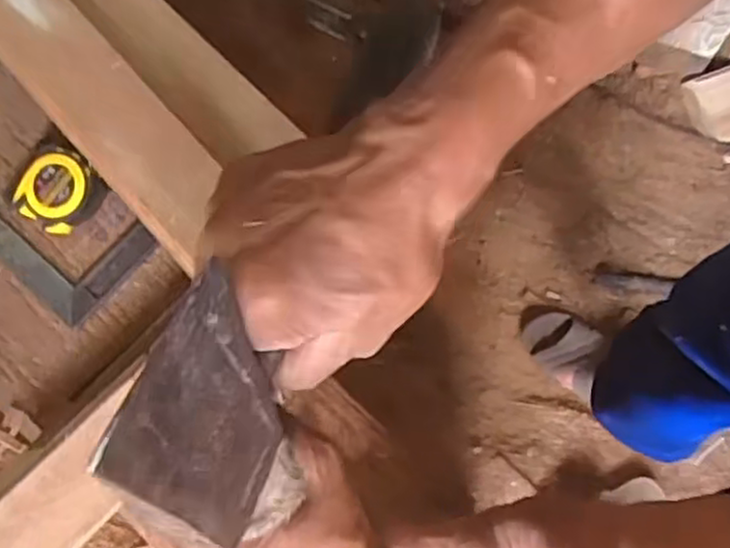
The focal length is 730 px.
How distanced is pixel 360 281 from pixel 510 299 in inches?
43.49

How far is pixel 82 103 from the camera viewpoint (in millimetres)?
537

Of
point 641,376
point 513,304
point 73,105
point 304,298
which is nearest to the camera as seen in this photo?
point 304,298

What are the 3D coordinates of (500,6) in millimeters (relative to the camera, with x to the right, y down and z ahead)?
(57, -113, 308)

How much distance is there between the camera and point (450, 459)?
1287 millimetres

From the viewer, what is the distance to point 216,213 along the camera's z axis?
0.281 meters

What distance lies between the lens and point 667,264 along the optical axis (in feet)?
4.391

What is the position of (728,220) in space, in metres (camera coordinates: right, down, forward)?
(0.674, -0.099, 1.357)

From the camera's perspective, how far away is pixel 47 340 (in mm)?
608

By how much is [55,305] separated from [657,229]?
1.104m

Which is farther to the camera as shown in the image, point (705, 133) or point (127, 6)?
point (705, 133)

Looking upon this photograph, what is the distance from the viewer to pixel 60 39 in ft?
1.796

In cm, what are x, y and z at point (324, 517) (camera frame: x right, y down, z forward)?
(-1.9, 11.5, 34.2)

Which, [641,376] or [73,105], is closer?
[73,105]

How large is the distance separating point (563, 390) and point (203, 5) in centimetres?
126.7

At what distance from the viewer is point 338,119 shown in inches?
63.10

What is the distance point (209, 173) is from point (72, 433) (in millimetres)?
216

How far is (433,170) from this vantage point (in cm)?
28.5

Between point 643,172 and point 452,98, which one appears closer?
point 452,98

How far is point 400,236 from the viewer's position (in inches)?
11.07

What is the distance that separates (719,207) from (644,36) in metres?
1.170

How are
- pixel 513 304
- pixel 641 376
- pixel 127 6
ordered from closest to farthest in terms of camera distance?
1. pixel 127 6
2. pixel 641 376
3. pixel 513 304

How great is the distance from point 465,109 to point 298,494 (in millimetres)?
176
